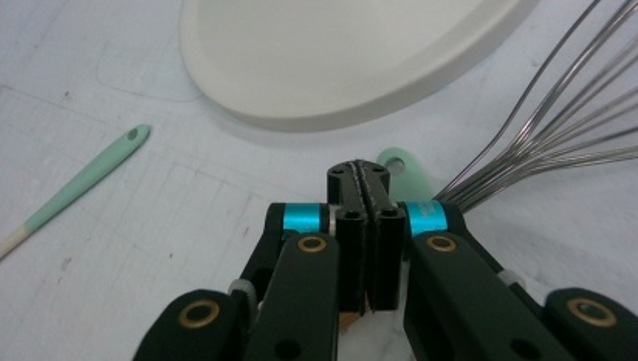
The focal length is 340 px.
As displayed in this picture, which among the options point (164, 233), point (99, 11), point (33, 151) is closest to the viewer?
point (164, 233)

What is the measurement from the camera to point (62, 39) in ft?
1.009

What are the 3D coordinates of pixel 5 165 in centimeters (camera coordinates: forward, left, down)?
(27.2, 25.4, -1.3)

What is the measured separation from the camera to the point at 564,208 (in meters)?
0.102

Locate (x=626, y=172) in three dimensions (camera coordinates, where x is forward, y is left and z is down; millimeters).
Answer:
(98, -91, -2)

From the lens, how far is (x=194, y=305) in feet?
0.184

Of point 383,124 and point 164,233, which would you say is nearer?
point 383,124

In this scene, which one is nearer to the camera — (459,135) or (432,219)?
(432,219)

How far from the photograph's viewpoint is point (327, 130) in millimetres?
148

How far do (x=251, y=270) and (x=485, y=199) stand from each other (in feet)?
0.269

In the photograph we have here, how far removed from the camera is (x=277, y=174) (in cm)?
15.2

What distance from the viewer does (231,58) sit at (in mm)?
174

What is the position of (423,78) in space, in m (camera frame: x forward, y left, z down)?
(0.125, -0.039, -0.038)

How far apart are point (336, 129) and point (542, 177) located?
3.09 inches

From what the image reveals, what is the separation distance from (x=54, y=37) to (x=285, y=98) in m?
0.305

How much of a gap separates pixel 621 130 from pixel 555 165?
21 millimetres

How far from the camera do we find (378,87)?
13.0 centimetres

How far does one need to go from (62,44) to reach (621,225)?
40.6 centimetres

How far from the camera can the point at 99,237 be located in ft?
0.629

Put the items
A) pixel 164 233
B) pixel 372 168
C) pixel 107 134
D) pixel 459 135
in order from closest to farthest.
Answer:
pixel 372 168
pixel 459 135
pixel 164 233
pixel 107 134

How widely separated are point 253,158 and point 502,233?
0.357ft

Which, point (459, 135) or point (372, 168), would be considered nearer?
point (372, 168)

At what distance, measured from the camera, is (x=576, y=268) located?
3.78 inches
